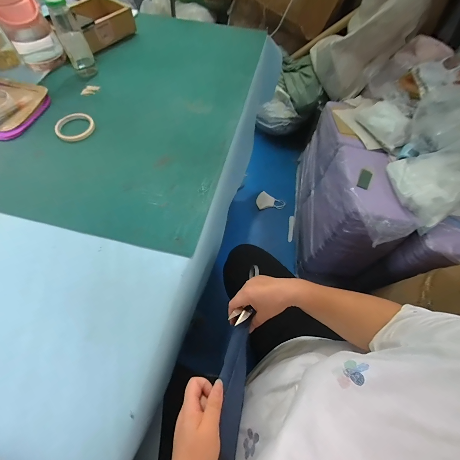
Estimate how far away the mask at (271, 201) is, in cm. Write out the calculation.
Endpoints: (257, 195), (282, 208)
Real size ≈ 17.1 cm
Apparent size = √((282 − 257)² + (208 − 195)²) = 28 px
Focal length ≈ 230 px
Depth = focal length × real size / apparent size = 230 × 17.1 / 28 = 140.5 cm
